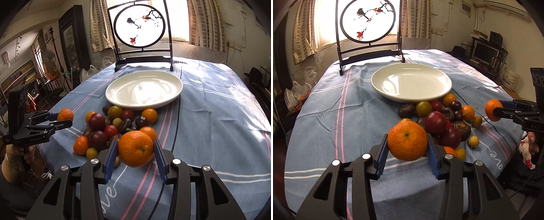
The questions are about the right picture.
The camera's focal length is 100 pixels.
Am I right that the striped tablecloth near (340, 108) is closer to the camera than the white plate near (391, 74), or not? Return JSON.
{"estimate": true}

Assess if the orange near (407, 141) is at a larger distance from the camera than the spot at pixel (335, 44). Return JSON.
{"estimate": false}

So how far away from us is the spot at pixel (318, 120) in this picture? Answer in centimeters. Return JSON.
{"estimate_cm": 20.2}

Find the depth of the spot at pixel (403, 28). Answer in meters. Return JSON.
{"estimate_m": 0.881}

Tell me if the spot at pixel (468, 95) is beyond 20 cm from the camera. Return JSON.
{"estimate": true}

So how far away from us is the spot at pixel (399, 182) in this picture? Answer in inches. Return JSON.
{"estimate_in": 5.1}

